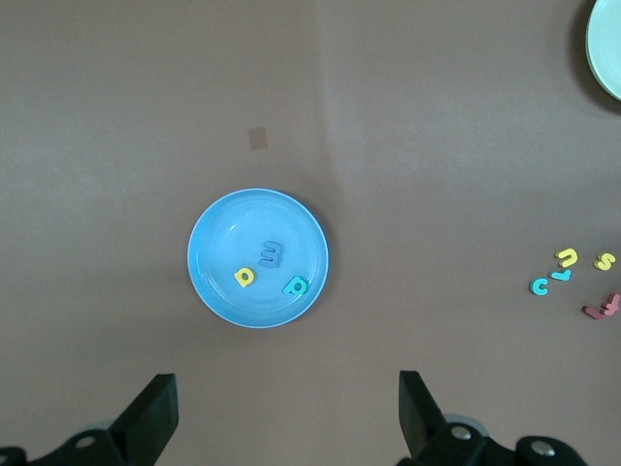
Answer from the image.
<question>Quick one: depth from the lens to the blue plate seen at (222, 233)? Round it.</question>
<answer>Roughly 54cm.</answer>
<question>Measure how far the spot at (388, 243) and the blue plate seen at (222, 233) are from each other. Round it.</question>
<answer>Approximately 24cm.</answer>
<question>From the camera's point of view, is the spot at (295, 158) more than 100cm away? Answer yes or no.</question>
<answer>no</answer>
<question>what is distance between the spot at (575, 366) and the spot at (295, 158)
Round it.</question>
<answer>approx 52cm</answer>
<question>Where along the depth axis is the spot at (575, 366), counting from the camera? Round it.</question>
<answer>It's about 56cm away.</answer>
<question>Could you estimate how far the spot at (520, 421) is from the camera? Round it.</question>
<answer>It's about 57cm away.</answer>
